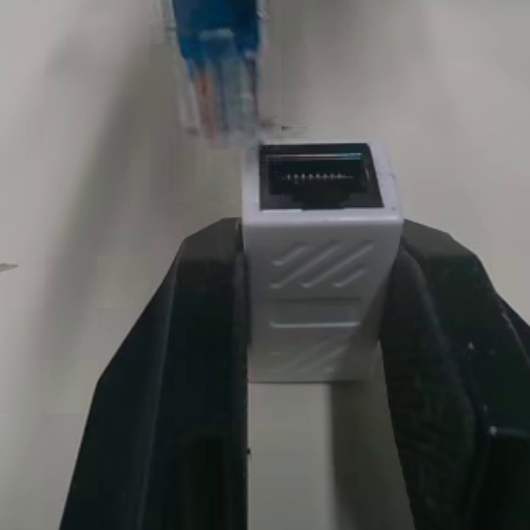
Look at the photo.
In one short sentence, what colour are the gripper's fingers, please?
The gripper's fingers are black.
Planning a pinch grasp: is the white coupler located at column 320, row 216 narrower than the 0.008 m finger gap? (yes/no)
no
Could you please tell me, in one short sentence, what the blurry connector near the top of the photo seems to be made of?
It seems to be made of clear plastic.
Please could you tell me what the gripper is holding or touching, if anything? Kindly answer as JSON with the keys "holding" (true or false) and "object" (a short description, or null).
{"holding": true, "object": "white coupler with a network-style socket"}
